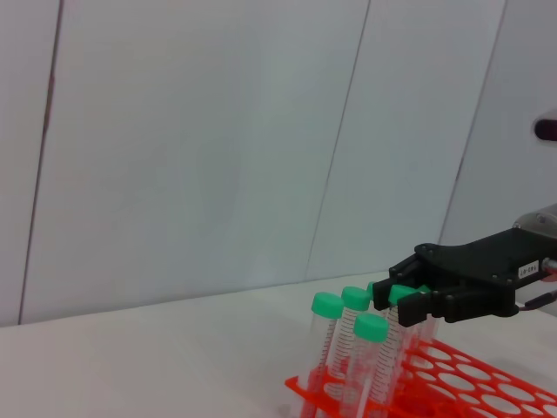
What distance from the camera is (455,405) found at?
38.5 cm

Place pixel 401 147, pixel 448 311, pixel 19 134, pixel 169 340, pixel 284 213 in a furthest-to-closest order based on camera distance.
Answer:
pixel 401 147
pixel 284 213
pixel 169 340
pixel 19 134
pixel 448 311

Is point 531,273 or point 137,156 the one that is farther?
point 137,156

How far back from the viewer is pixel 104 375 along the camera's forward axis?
425 millimetres

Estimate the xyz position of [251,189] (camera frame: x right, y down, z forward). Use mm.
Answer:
(-25, -26, 639)

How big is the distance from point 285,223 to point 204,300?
0.153 metres

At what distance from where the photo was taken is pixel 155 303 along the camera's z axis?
1.934 feet

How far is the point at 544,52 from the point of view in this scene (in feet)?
2.945

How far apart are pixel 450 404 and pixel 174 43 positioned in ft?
1.295

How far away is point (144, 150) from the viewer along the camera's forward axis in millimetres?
523

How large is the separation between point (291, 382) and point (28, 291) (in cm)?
26.7

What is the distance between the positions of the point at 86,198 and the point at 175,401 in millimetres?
205

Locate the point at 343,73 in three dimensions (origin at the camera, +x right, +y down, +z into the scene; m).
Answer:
(0.092, -0.179, 0.691)

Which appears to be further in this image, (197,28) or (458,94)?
(458,94)

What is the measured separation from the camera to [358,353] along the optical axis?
0.334m

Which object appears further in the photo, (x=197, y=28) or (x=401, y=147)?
(x=401, y=147)

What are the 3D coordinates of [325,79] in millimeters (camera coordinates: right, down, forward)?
(66, -166, 671)

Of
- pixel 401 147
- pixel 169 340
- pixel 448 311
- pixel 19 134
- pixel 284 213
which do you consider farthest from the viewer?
pixel 401 147

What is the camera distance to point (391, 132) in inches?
31.60

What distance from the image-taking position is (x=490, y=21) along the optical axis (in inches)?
35.75

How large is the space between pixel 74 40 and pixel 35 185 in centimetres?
12.8

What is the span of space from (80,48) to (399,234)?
61.8 cm

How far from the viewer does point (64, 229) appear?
493mm
